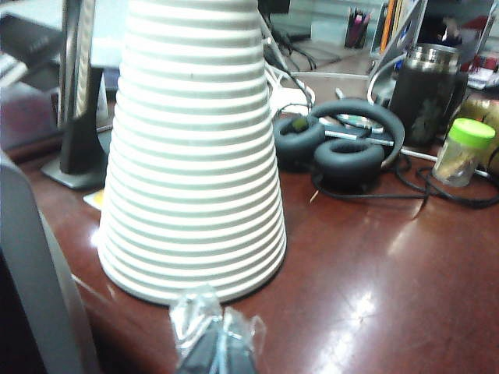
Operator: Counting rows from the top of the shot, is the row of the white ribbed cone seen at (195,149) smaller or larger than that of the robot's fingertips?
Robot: The row number is smaller for the white ribbed cone seen at (195,149).
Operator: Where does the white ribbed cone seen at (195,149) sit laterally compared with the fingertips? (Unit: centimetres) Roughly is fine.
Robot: It's 3 centimetres left.
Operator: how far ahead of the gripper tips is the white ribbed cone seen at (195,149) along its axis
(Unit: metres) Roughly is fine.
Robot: Looks like 0.15 metres.
